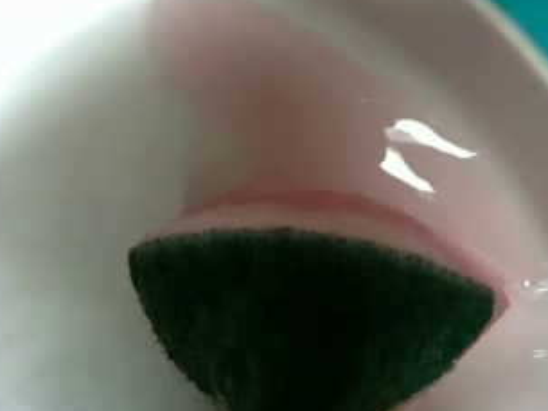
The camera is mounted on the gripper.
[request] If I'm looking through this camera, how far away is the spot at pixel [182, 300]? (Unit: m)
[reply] Close to 0.078 m.
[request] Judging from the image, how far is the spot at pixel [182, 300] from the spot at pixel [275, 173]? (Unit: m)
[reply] approx 0.025 m
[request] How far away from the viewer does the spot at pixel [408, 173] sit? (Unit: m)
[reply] 0.091 m, roughly.
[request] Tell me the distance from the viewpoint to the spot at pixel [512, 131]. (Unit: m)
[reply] Roughly 0.091 m from the viewpoint.
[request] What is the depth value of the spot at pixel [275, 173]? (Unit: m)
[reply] Roughly 0.091 m.
